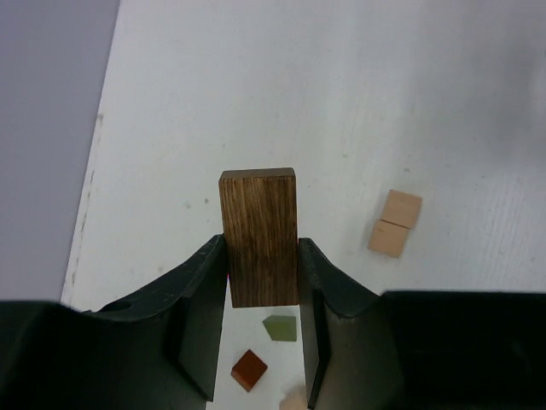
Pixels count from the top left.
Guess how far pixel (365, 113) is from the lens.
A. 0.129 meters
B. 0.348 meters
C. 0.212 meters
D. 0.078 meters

B. 0.348 meters

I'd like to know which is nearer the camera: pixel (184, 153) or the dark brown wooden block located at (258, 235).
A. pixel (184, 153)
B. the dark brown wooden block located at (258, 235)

B. the dark brown wooden block located at (258, 235)

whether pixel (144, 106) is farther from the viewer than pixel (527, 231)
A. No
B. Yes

B. Yes

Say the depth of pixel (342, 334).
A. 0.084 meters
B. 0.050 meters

B. 0.050 meters

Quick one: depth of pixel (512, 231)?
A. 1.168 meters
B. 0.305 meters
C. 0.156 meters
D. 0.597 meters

B. 0.305 meters

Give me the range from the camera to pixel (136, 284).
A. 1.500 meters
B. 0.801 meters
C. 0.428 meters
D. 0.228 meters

C. 0.428 meters

